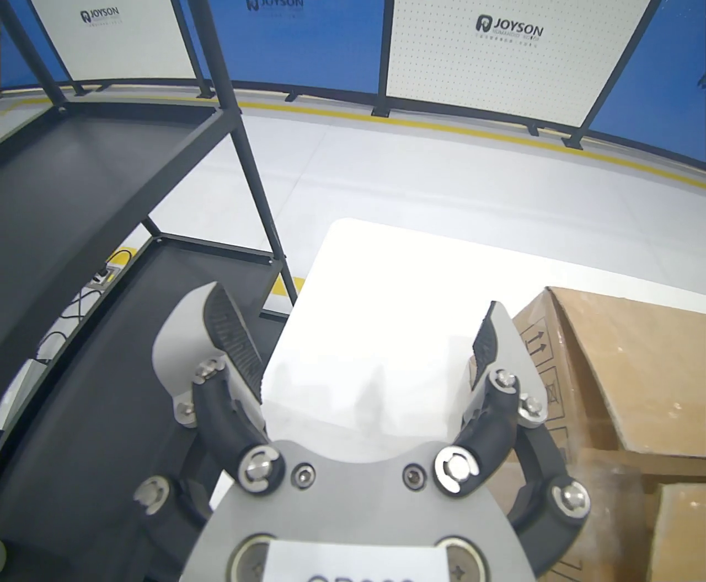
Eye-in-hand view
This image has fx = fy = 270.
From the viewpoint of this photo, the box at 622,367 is 0.148m away.
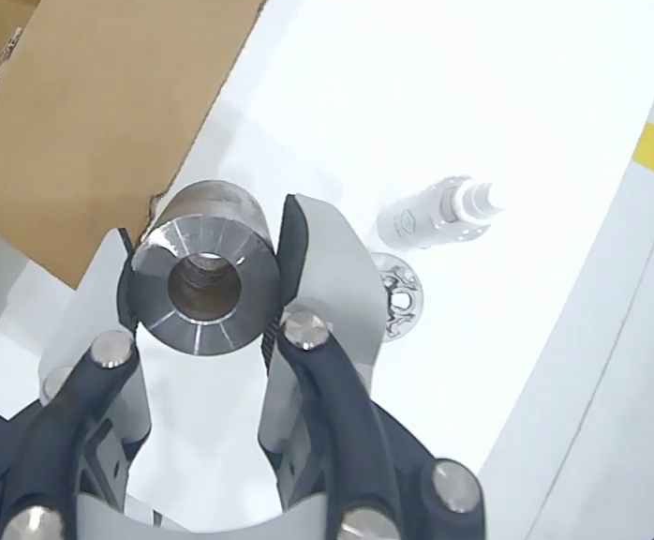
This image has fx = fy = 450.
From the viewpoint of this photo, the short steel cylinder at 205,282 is 0.116m away.
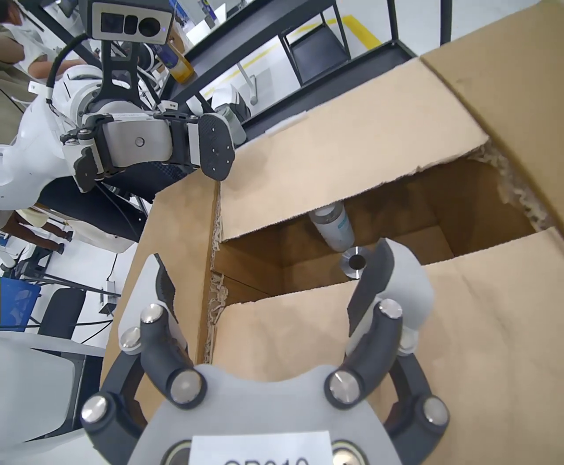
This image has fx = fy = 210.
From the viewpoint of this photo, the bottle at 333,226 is 0.233m away.
